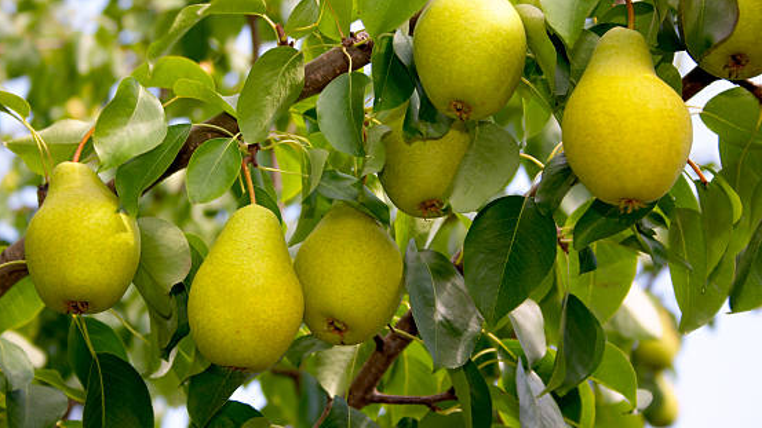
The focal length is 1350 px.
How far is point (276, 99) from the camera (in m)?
0.784
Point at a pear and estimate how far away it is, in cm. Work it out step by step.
Location: (626, 124)
Edges: (615, 28), (634, 207)
Apparent size = √((634 − 615)² + (207 − 28)²) = 180 px
Physical size ≈ 9.0 cm
Depth = focal length × physical size / apparent size = 1350 × 9.0 / 180 = 67.5 cm
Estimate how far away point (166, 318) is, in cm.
82.3
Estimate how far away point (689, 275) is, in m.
0.848
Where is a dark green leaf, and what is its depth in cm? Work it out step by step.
Location: (507, 255)
Edges: (487, 321), (527, 198)
Apparent size = √((527 − 487)² + (321 − 198)²) = 129 px
Physical size ≈ 7.3 cm
Depth = focal length × physical size / apparent size = 1350 × 7.3 / 129 = 76.4 cm
